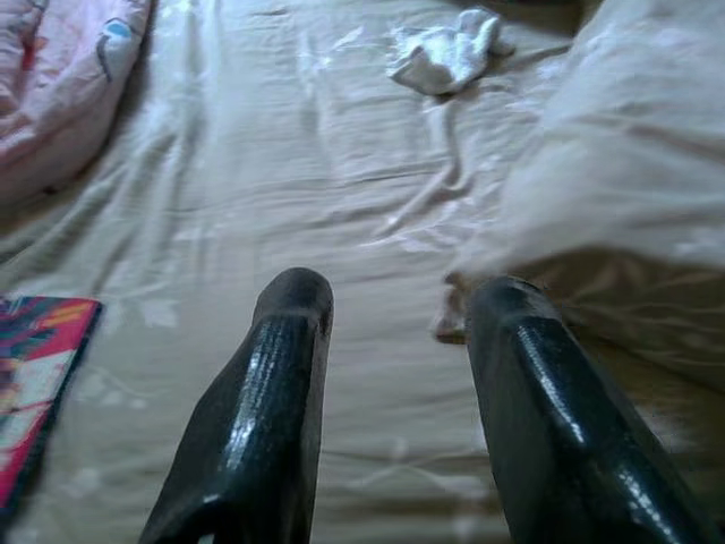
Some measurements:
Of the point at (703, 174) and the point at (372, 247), the point at (372, 247) is lower.
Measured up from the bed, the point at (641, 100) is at 120 mm.
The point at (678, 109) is 122 mm above the bed.
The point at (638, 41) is 114 mm above the bed.
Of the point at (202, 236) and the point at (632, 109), the point at (632, 109) is higher.
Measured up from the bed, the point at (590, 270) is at 95 mm.
